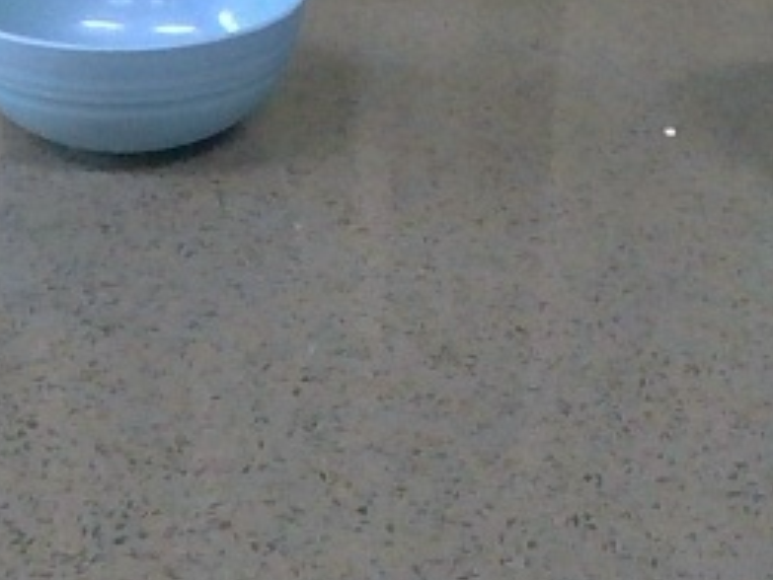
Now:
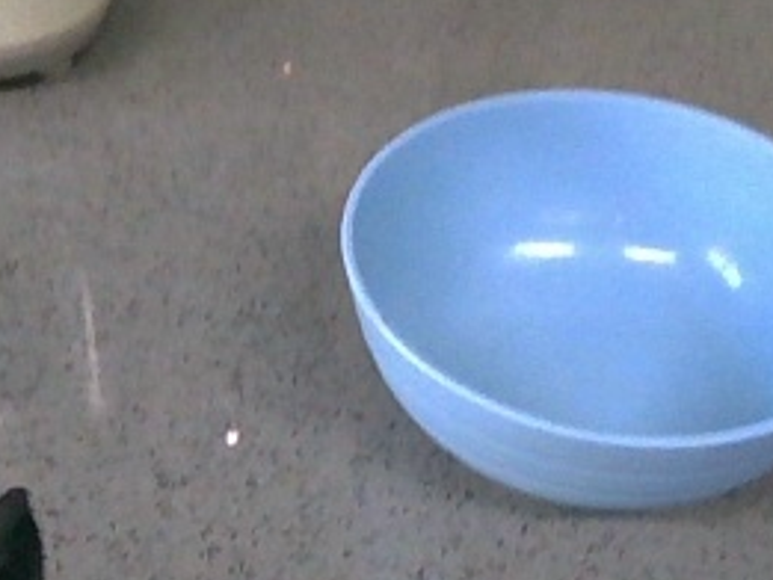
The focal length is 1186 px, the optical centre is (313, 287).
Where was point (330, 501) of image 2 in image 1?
[412, 183]
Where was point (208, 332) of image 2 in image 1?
[317, 106]
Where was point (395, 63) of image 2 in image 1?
out of view
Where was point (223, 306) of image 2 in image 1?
[327, 95]
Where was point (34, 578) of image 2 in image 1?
on the gripper
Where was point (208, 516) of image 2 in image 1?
[327, 185]
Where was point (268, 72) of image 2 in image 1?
out of view
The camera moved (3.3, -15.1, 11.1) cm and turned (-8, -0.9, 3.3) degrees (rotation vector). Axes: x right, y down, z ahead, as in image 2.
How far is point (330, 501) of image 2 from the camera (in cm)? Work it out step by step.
Match in image 1: (412, 183)
Lens distortion: small
With the camera's turn undone = (412, 183) rotated by (8, 0.9, -3.3) degrees = (422, 6)
Disparity in y = 6 − 501 = -495 px
Pixels from centre = 6 − 287 = -281 px
Depth = (focal length × move down − pixels from centre × move ahead) / disparity = (1186 × (-15.1) − (-281) × 11.1) / (-495) = (-17908.6 − (-3119.1)) / (-495) = -14789.5 / (-495) = 29.9 cm
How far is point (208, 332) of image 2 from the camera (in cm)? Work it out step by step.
Match in image 1: (317, 106)
Lens distortion: small
With the camera's turn undone = (317, 106) rotated by (8, 0.9, -3.3) degrees = (320, -69)
Disparity in y = -69 − 332 = -401 px
Pixels from centre = -69 − 287 = -356 px
Depth = (focal length × move down − pixels from centre × move ahead) / disparity = (1186 × (-15.1) − (-356) × 11.1) / (-401) = (-17908.6 − (-3951.6)) / (-401) = -13957 / (-401) = 34.8 cm
